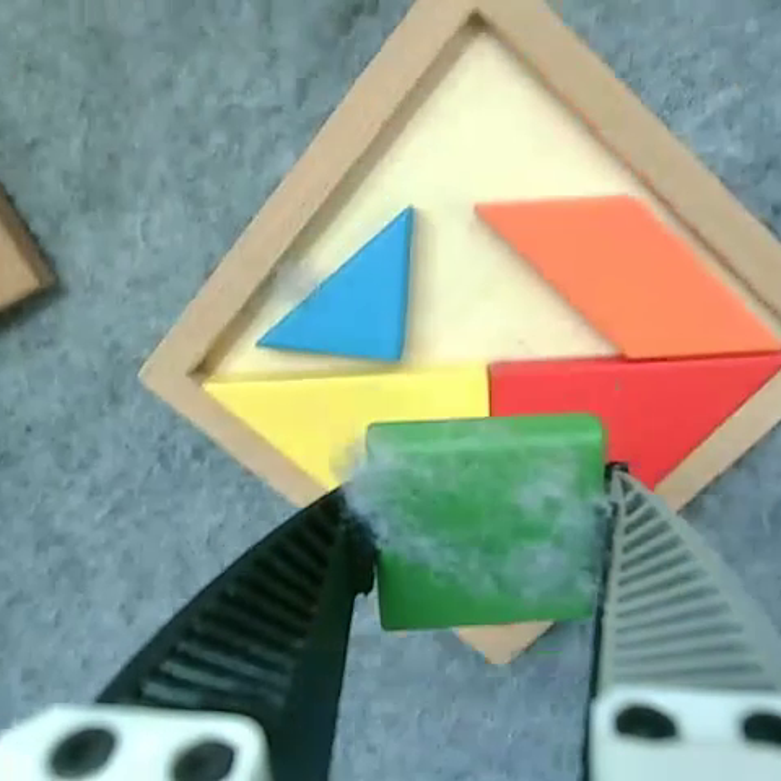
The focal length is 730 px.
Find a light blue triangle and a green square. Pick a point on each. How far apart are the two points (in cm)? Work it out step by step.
Light blue triangle: at (355, 316), depth: about 16.7 cm
Green square: at (482, 508), depth: about 12.1 cm
Difference across the image: about 4.4 cm
Depth difference = 16.7 - 12.1 = 4.6 cm
Straight-line distance = sqrt(difference across the image^2 + depth difference^2) = sqrt(4.4^2 + 4.6^2) = 6.4 cm
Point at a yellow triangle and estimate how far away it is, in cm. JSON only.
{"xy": [314, 418], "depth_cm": 17.5}
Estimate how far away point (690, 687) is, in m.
0.079
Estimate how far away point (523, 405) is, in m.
0.170
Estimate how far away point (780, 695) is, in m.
0.077
